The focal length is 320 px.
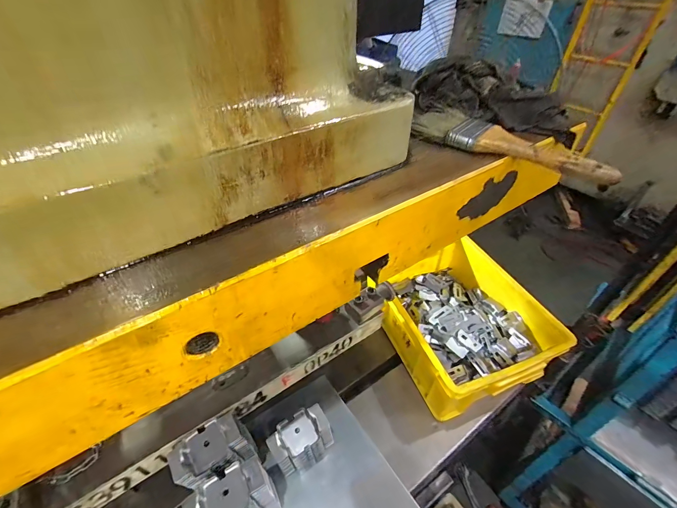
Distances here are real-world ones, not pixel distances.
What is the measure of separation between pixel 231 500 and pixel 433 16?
1.649 m

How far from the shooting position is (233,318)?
224 millimetres

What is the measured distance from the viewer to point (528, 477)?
42.78 inches

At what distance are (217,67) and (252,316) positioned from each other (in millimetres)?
166

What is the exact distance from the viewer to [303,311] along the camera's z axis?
0.269 metres

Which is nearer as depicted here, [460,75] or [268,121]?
[268,121]

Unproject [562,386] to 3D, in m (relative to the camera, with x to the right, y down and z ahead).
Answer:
(1.015, 0.601, 1.463)

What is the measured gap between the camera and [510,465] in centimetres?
144.5

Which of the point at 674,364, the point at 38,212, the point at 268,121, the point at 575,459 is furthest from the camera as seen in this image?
the point at 575,459

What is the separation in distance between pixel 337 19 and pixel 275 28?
2.06 inches

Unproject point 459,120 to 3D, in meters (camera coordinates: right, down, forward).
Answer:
(0.137, -0.151, 0.365)

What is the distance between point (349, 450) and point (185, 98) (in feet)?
1.836

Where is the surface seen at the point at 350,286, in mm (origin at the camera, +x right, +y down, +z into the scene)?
(11, 29, 289)

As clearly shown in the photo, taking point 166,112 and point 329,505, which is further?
point 329,505

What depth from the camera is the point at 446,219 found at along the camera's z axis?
1.086 feet

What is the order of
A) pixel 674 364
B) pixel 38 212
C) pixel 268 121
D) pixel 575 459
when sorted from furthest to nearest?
pixel 575 459, pixel 674 364, pixel 268 121, pixel 38 212

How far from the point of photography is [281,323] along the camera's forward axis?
260 mm

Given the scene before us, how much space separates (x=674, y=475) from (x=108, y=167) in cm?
124.0

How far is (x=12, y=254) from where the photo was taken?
173 millimetres

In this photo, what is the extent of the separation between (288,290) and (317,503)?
1.456 ft

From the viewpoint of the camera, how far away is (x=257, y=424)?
0.575 meters

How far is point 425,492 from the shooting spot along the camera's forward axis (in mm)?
743

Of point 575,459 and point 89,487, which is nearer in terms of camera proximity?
point 89,487
